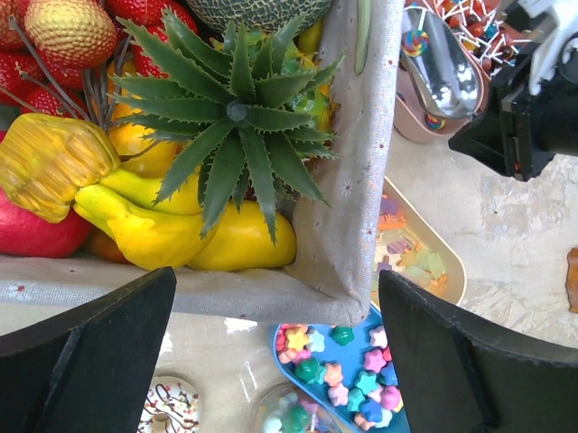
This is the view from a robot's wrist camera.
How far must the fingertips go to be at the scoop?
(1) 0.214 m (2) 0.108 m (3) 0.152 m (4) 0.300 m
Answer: 4
